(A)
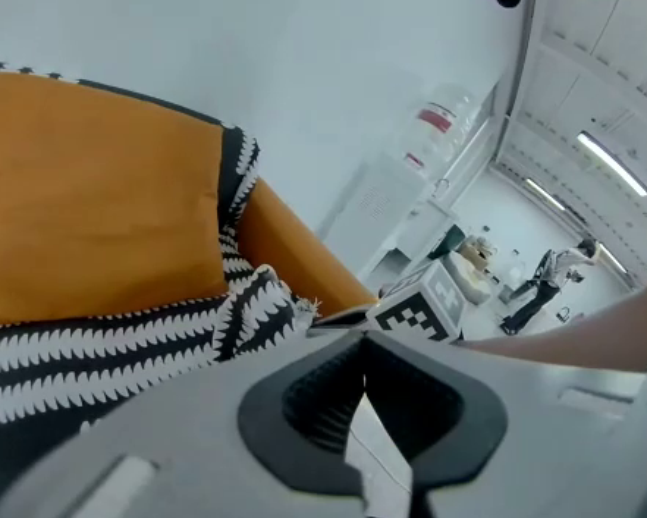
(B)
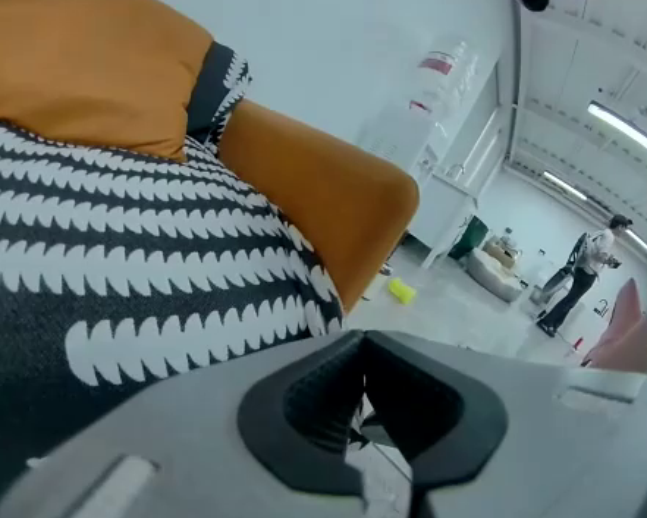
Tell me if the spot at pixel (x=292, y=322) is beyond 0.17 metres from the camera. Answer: Yes.
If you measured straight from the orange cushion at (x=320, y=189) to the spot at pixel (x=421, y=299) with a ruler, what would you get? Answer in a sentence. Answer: Measured in 3D, the distance from the orange cushion at (x=320, y=189) to the spot at pixel (x=421, y=299) is 1.3 metres.
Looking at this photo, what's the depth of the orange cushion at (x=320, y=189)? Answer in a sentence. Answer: The orange cushion at (x=320, y=189) is at a depth of 0.3 metres.
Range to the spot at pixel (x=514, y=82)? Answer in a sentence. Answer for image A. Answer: The range from the camera to the spot at pixel (x=514, y=82) is 1.7 metres.
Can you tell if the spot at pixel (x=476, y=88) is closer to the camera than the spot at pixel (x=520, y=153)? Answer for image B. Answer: Yes.
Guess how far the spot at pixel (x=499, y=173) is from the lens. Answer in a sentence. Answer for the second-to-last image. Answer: The camera sees the spot at pixel (x=499, y=173) at a depth of 3.9 metres.
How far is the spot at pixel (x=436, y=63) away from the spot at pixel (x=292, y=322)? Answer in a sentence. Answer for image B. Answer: The Euclidean distance from the spot at pixel (x=436, y=63) to the spot at pixel (x=292, y=322) measures 1.2 metres.
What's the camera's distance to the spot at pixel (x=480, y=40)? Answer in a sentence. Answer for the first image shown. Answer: Looking through the camera, the spot at pixel (x=480, y=40) is about 0.8 metres away.
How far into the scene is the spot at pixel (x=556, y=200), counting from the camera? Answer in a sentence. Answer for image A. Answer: The spot at pixel (x=556, y=200) has a depth from the camera of 3.2 metres.
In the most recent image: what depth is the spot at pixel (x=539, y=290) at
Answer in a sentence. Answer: The distance from the camera to the spot at pixel (x=539, y=290) is 3.0 metres.
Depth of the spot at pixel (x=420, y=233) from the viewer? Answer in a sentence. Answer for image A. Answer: The camera is separated from the spot at pixel (x=420, y=233) by 2.0 metres.
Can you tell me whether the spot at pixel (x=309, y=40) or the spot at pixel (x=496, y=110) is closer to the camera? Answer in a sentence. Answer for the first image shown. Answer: In the depth comparison of the spot at pixel (x=309, y=40) and the spot at pixel (x=496, y=110), the closer one is the spot at pixel (x=309, y=40).
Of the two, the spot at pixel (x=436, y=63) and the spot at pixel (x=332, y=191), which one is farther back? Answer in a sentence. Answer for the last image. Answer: Of the spot at pixel (x=436, y=63) and the spot at pixel (x=332, y=191), the camera is farther from the spot at pixel (x=436, y=63).
